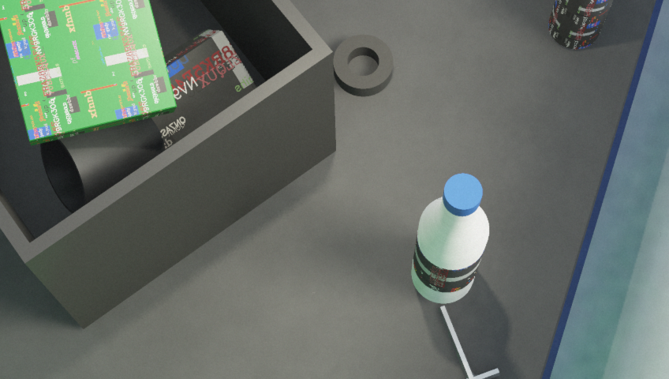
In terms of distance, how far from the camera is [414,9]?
1265 mm

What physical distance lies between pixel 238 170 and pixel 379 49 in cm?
23.1

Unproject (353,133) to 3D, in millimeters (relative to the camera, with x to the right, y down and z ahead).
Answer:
(19, -56, 1219)

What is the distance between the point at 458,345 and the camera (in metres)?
1.14

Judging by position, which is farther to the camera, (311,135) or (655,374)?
(311,135)

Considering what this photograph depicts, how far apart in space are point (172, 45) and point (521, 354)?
0.47 meters

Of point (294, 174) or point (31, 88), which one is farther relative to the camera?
point (294, 174)

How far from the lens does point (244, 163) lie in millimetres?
1079

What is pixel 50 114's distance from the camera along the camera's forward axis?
1.01m

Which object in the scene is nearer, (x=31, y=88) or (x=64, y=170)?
(x=31, y=88)

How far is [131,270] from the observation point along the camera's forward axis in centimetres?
111.1

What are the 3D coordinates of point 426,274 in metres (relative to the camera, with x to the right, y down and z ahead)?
(0.082, 0.076, 1.092)

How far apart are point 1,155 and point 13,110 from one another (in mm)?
50

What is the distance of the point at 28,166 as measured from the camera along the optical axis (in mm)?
1208

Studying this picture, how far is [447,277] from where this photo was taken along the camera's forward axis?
107.3 cm

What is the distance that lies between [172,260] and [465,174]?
1.112 ft

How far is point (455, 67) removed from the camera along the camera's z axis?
1.24 metres
